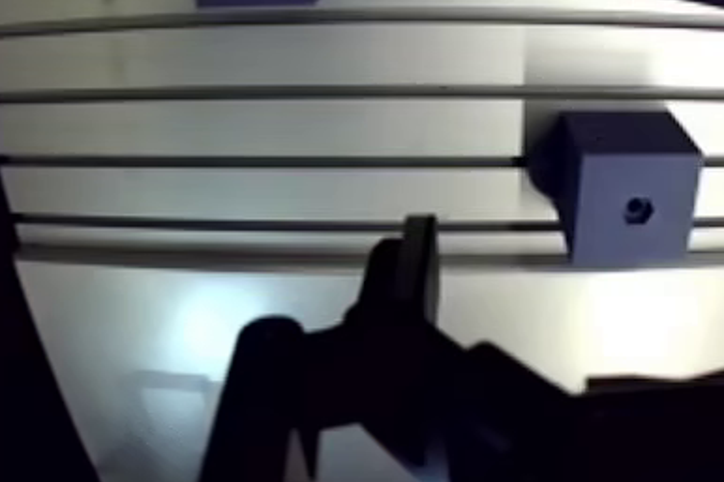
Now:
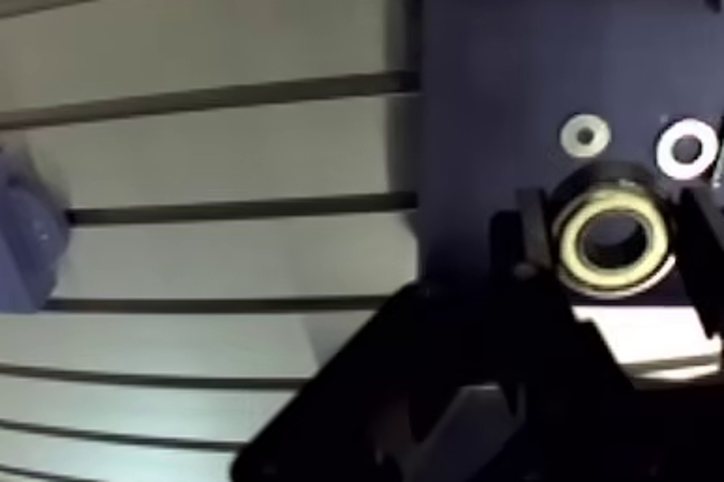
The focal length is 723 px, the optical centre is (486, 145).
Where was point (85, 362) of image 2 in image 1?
[317, 73]
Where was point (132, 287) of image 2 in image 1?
out of view
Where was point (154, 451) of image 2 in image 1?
[347, 170]
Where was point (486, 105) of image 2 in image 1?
out of view
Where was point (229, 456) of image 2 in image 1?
[417, 171]
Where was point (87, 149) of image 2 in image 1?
out of view
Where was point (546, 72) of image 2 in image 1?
out of view
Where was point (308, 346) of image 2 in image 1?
[522, 52]
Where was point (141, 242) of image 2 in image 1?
out of view
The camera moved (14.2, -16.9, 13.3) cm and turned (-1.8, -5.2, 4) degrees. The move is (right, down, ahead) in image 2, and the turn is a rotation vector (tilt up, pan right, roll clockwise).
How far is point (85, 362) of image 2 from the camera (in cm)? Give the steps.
Match in image 1: (317, 73)
Lens distortion: too large to triangulate
Depth by eye ≈ 32.5 cm
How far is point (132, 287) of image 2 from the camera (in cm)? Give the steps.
Match in image 1: out of view, so can't triangulate
Depth by eye ≈ 30.2 cm
